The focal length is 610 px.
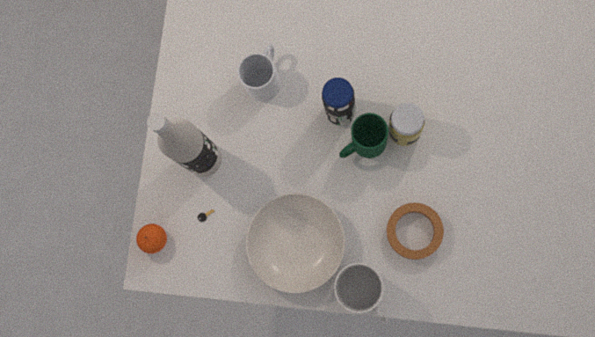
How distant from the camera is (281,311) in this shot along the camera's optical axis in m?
1.931

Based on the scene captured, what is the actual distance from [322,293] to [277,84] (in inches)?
17.14

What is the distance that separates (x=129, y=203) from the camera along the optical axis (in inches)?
80.91

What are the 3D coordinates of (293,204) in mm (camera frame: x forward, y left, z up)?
(1226, 7, -73)

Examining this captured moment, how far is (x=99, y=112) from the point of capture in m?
2.130

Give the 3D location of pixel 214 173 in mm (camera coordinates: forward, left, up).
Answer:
(1276, 175, -11)

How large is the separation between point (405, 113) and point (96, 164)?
4.269 feet

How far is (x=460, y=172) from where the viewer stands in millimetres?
1219

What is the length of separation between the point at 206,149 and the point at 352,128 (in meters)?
0.283

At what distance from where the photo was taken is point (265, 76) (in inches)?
51.17

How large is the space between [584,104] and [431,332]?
924 millimetres

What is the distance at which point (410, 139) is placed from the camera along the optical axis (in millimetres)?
1182

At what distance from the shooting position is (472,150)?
1224 mm

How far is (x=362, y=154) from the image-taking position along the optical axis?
4.009 ft

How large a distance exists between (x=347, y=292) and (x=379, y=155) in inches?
11.16

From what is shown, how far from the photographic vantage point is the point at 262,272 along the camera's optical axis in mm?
1196

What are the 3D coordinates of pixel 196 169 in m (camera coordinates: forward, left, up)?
(1.197, 0.198, -0.002)

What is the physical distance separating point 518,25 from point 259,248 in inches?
27.96

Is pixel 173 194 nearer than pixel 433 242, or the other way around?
pixel 433 242
